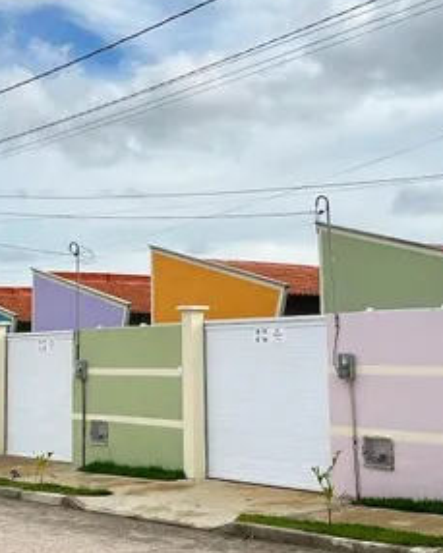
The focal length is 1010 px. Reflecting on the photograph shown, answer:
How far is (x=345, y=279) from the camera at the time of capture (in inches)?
722

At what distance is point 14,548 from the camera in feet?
37.8

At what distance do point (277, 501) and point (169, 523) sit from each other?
1.98 metres

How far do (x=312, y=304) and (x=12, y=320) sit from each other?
32.5ft

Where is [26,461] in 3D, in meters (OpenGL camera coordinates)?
(-4.14, -3.90, -21.55)

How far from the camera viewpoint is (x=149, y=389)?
18.8 meters

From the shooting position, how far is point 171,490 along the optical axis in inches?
649

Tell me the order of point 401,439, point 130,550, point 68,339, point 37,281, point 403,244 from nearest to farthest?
1. point 130,550
2. point 401,439
3. point 403,244
4. point 68,339
5. point 37,281

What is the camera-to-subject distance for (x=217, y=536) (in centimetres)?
1278

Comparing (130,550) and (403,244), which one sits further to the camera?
(403,244)

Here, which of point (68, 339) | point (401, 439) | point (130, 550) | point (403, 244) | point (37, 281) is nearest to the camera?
point (130, 550)

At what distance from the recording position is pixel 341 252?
1832cm

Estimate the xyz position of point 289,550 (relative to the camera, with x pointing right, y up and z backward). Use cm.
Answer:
(76, -311, -1183)

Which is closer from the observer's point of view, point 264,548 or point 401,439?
point 264,548

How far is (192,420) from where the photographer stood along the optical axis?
1771 centimetres

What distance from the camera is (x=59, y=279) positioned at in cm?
2561

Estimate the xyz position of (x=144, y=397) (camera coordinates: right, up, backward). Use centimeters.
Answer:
(-144, -224, -1890)

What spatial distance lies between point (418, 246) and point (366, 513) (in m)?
5.14

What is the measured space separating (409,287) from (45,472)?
7745mm

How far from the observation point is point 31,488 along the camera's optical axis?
1694 cm

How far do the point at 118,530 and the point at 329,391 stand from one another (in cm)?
419

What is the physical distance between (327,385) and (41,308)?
1235 cm
